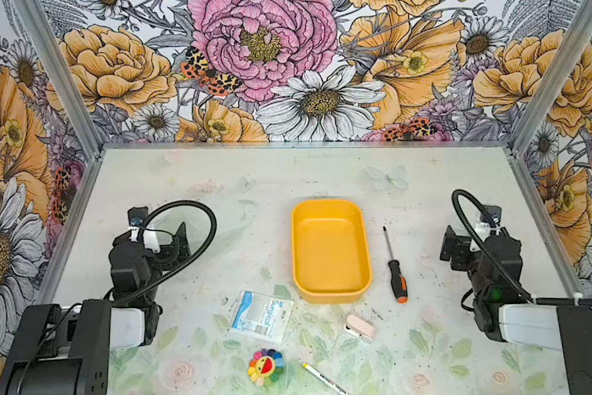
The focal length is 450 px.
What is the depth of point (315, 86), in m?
1.133
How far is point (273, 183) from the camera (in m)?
1.156
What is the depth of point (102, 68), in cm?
108.8
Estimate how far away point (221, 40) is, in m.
1.036
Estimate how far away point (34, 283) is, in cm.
99.2
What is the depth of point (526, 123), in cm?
120.4
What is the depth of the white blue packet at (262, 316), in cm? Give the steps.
Edge pixels: (255, 336), (268, 295)
Actual size ≈ 8.7 cm
Size in the image = √((268 - 255)² + (336 - 295)²) = 43 px
Depth = focal length · actual size / size in the image = 450 · 8.7 / 43 = 91.0 cm
